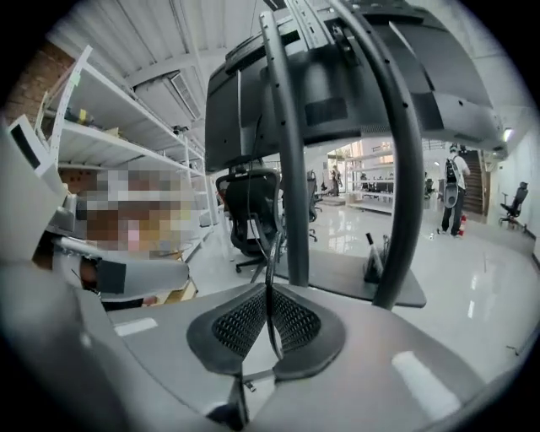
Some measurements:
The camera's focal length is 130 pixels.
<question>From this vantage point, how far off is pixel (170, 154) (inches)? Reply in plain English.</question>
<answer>Pixel (170, 154) is at a depth of 76.2 inches.</answer>
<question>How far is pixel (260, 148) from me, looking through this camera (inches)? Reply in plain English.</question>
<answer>Pixel (260, 148) lies at roughly 14.4 inches from the camera.</answer>
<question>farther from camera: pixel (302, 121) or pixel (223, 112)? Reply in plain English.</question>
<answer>Comparing pixel (302, 121) with pixel (223, 112), the object at greater depth is pixel (223, 112).</answer>
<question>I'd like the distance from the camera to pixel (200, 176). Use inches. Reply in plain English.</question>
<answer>Seen from the camera, pixel (200, 176) lies at a depth of 105.7 inches.</answer>
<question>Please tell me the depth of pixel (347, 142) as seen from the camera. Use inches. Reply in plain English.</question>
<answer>From the lens, pixel (347, 142) is about 10.7 inches away.</answer>
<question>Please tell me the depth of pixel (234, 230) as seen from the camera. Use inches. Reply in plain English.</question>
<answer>The camera is separated from pixel (234, 230) by 43.6 inches.</answer>
